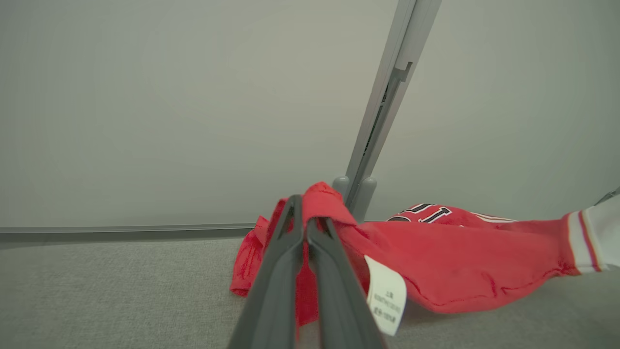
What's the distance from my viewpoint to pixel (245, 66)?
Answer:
I'd say 0.330 m.
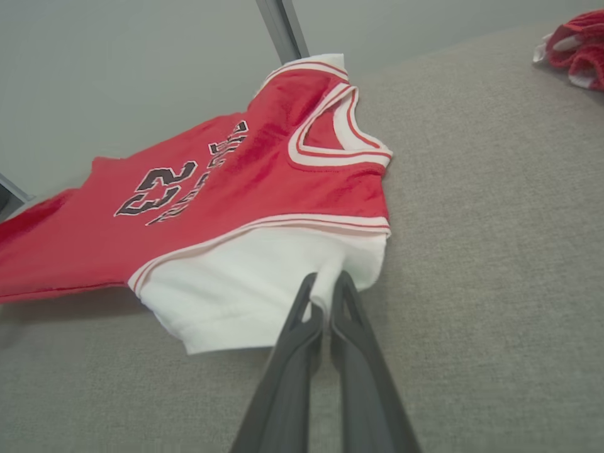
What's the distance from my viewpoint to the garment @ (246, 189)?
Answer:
I'd say 0.270 m.
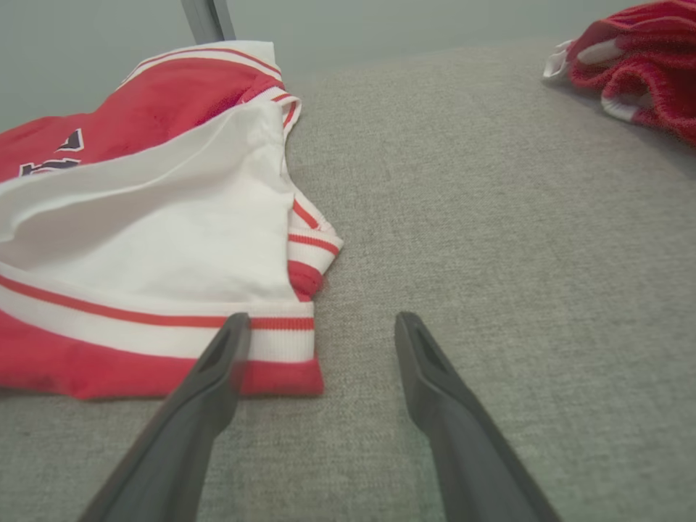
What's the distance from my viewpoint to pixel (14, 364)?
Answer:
I'd say 0.103 m.
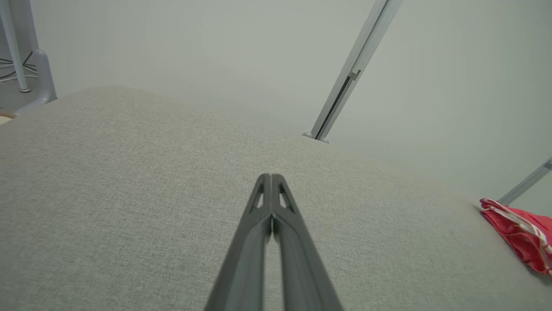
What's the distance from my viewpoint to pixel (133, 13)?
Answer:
I'd say 0.598 m.
